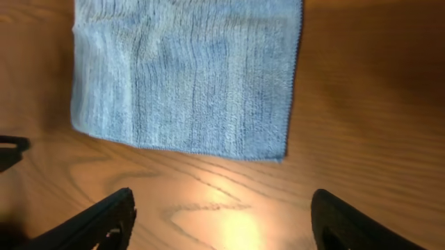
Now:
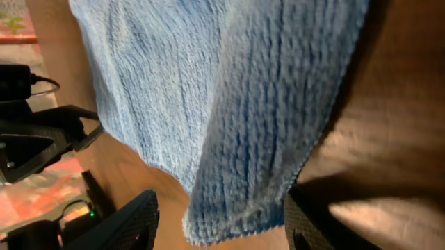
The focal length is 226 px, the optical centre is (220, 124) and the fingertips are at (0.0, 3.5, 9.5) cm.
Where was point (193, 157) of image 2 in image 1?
[194, 130]
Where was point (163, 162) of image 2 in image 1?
[156, 142]
